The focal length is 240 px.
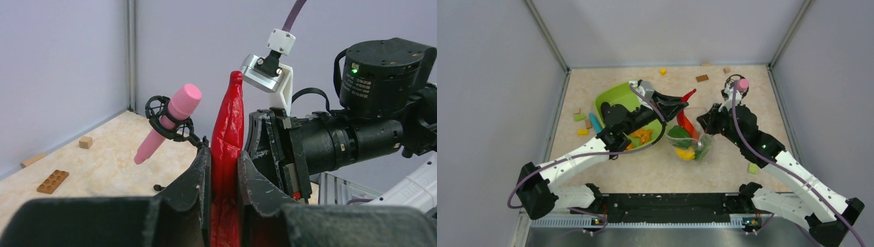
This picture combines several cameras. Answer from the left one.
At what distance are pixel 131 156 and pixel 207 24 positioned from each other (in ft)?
1.440

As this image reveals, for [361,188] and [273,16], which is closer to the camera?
[273,16]

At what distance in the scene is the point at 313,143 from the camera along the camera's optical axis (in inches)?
8.87

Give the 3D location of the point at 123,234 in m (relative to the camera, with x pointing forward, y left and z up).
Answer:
(0.031, 0.012, -0.014)

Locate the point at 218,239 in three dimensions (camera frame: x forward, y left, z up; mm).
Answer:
(119, 0, -59)

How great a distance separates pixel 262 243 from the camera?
2.10 inches

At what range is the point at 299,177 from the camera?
0.218 metres

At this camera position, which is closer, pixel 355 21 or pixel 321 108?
pixel 355 21

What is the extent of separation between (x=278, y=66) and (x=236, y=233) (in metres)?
0.162

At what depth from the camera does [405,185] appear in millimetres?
407

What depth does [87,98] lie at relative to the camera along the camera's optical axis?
0.728m

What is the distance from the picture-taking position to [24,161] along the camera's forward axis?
1.988 ft

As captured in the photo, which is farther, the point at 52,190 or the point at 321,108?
the point at 321,108

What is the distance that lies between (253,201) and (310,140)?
0.569 feet

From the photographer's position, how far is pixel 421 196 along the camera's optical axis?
0.382 metres

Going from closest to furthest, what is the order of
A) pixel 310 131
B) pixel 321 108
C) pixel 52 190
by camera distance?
pixel 310 131, pixel 52 190, pixel 321 108

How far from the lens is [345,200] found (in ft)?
2.190

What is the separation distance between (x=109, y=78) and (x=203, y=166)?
77.8 centimetres

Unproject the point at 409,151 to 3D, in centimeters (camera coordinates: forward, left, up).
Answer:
(24.3, -20.2, -3.0)

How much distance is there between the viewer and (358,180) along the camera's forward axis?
733 millimetres

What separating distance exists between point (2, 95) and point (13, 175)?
189mm

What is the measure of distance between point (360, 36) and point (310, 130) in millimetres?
474

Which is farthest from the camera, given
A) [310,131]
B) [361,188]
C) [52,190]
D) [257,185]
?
[361,188]
